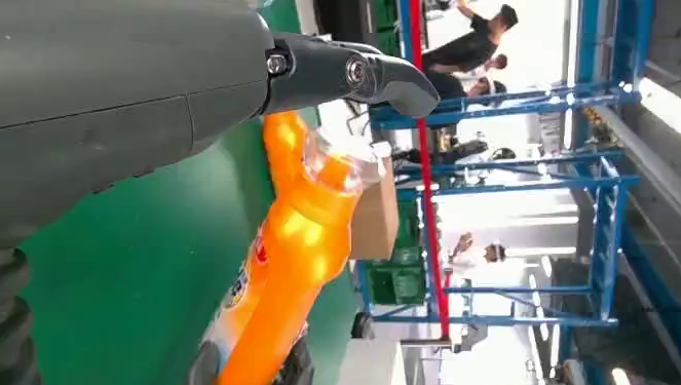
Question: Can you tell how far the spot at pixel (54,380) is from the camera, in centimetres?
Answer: 32.3 centimetres

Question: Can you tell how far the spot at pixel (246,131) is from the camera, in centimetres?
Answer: 62.9 centimetres

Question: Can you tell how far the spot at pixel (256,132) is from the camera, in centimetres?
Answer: 66.0 centimetres

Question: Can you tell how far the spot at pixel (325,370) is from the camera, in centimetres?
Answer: 85.7 centimetres

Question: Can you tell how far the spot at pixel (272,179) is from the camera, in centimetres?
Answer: 65.8 centimetres

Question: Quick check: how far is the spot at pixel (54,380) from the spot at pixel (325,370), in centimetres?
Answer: 60.4 centimetres

